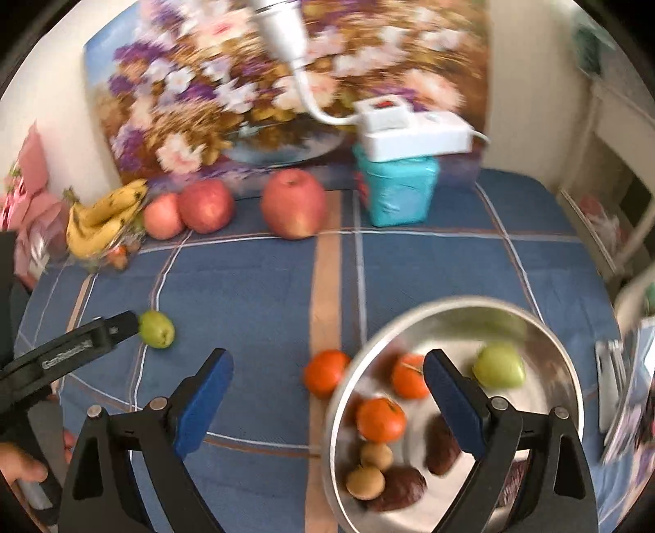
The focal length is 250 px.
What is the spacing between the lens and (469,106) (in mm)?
220

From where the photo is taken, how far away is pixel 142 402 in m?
0.184

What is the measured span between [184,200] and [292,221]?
0.527 ft

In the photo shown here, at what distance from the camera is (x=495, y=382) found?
0.494 feet

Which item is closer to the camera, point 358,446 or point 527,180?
point 358,446

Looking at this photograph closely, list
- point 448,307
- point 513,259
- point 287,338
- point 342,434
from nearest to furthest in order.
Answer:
point 342,434 → point 448,307 → point 287,338 → point 513,259

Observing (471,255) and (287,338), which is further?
(471,255)

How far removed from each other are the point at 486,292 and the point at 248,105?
1.131ft

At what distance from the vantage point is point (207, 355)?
21.1 cm

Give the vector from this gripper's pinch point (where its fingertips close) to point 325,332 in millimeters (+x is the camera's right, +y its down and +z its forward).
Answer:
(-2, 6, 81)

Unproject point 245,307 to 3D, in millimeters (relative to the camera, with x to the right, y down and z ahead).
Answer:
(-78, 25, 235)

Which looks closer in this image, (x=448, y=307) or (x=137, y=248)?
(x=448, y=307)

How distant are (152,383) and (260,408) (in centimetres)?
12.5

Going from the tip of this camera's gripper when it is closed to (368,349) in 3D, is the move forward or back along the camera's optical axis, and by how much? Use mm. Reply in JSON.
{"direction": "forward", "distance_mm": 44}

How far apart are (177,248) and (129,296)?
0.098m

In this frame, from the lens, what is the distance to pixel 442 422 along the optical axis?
14.4cm

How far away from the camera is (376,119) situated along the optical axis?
0.183m

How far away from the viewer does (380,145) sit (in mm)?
202

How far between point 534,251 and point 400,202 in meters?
0.195

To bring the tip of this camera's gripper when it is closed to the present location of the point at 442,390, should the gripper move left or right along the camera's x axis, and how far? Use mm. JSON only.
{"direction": "right", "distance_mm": 45}

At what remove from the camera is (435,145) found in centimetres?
20.4

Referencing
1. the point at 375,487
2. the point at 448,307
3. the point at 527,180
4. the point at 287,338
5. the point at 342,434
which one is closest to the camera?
the point at 375,487

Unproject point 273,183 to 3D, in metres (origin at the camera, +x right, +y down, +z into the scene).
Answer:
(-0.056, -0.103, 0.247)

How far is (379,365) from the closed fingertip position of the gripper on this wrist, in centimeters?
6.5

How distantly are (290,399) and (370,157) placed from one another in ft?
0.747

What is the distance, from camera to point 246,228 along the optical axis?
0.990ft

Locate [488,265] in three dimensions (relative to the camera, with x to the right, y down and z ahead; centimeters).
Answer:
(17.9, -1.8, 23.6)
